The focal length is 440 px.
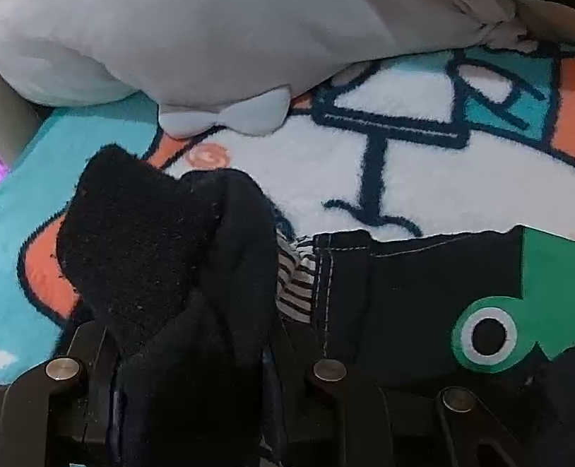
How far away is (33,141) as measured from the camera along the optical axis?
386mm

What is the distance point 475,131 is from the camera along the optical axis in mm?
219

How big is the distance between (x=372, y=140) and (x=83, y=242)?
0.192 metres

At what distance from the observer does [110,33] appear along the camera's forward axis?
234 millimetres

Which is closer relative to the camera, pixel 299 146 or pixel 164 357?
pixel 164 357

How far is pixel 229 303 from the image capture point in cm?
8.5

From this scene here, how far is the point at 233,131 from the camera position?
0.287m

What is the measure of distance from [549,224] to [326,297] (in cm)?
11.4

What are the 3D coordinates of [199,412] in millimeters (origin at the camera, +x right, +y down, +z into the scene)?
(-15, 35, 77)

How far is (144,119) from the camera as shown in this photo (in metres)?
0.327

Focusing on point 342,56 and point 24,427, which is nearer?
point 24,427

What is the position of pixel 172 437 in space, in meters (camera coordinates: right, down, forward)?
(-0.020, 0.040, 0.075)

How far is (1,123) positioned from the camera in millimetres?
394

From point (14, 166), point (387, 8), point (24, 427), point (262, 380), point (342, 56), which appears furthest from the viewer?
point (14, 166)

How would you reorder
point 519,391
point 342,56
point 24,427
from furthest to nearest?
point 342,56 > point 519,391 > point 24,427

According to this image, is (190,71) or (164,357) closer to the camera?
(164,357)

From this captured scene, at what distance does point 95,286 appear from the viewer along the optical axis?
3.23 inches

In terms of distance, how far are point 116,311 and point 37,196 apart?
0.983 ft

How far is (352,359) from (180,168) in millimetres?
178

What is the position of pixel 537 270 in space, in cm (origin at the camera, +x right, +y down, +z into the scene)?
(10.9, 1.9, 16.4)

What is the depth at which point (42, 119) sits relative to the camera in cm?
44.5

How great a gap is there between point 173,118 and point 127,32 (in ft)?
0.257

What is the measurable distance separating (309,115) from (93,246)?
0.209 meters
